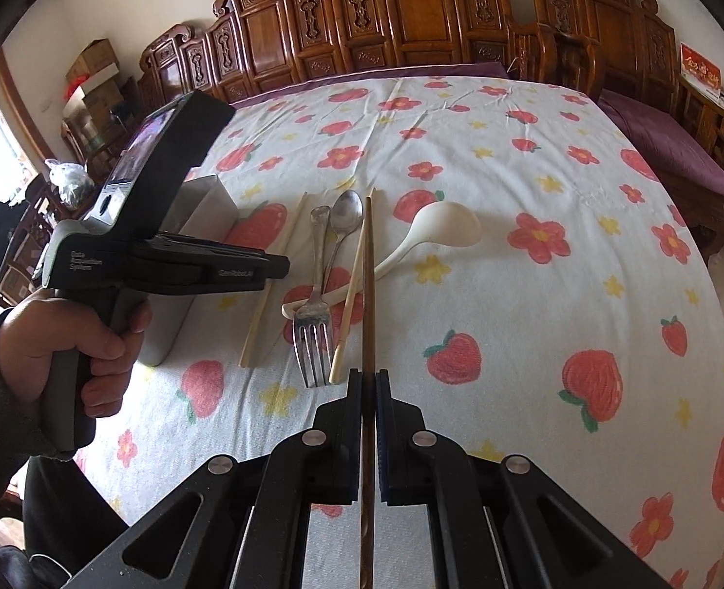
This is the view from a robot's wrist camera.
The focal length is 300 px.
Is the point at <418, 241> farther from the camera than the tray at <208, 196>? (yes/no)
No.

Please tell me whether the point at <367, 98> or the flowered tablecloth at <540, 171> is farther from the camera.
The point at <367, 98>.

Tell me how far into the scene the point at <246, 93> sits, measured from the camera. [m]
Approx. 1.180 m.

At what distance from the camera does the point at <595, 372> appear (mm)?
Approx. 145 mm.

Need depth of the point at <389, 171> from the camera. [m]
Approx. 0.300 m.

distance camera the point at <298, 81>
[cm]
Approx. 109.6 cm.

